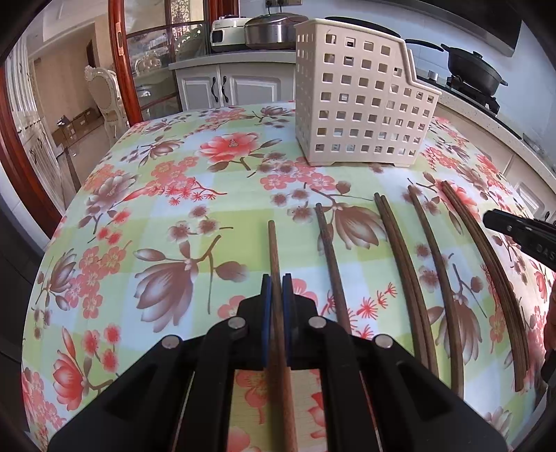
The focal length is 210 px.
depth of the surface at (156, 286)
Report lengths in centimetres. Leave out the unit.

13.0

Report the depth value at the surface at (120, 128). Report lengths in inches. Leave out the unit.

62.2

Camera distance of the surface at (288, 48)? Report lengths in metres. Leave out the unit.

0.740

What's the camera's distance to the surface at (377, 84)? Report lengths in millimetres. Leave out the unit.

146

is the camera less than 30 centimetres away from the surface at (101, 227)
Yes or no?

Yes

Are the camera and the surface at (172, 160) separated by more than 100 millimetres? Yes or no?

Yes

